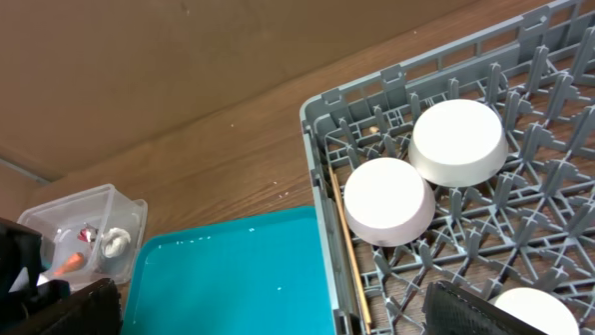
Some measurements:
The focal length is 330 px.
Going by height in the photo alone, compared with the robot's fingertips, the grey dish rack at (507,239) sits higher.
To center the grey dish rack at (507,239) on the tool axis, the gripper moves 28.2 cm to the right and 15.6 cm down.
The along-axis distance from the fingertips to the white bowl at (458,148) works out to 29.9 cm.
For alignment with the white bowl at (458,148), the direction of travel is right.
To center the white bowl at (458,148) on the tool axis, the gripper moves 22.3 cm to the right and 5.7 cm down.
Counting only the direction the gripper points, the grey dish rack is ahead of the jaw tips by 25.3 cm.
